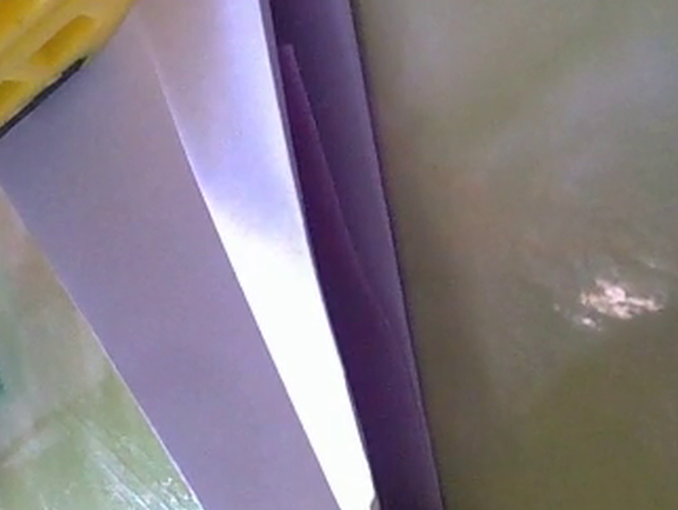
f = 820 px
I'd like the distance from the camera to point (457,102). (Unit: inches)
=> 2.9 in
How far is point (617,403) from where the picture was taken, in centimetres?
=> 6.8 cm
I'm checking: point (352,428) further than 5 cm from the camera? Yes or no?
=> Yes
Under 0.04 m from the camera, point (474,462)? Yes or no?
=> No
